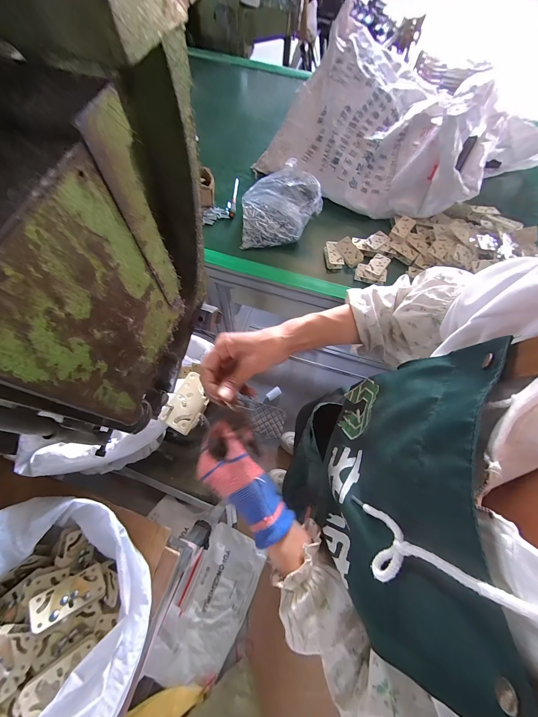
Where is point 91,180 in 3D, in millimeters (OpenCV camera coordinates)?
(-65, -66, 97)

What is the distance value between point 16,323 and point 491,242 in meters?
0.972

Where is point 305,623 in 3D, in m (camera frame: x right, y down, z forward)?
(0.036, 0.265, 0.264)

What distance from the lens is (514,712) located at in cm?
12.4

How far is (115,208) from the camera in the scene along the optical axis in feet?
0.369

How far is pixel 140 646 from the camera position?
0.347m

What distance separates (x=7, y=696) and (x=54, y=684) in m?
0.052

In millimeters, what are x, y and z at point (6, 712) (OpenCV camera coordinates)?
(-319, 431, 322)

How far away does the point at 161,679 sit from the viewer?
0.917m

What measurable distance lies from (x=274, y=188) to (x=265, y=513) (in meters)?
0.812

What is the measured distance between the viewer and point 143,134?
154 millimetres

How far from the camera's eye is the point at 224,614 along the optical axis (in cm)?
110.6

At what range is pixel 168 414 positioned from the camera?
0.345 metres

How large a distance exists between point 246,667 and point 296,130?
1980 millimetres

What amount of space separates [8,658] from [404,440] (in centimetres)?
53.5

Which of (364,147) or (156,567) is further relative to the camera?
(364,147)

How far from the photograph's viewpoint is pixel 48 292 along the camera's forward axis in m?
0.092

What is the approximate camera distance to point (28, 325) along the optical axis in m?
0.088

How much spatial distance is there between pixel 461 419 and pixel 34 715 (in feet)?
1.870

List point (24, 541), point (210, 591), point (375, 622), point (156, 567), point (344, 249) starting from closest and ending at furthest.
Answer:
point (375, 622)
point (24, 541)
point (156, 567)
point (344, 249)
point (210, 591)

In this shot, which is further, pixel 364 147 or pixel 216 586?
pixel 216 586

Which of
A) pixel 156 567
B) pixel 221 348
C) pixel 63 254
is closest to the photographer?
pixel 63 254

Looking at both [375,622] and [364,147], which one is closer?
[375,622]
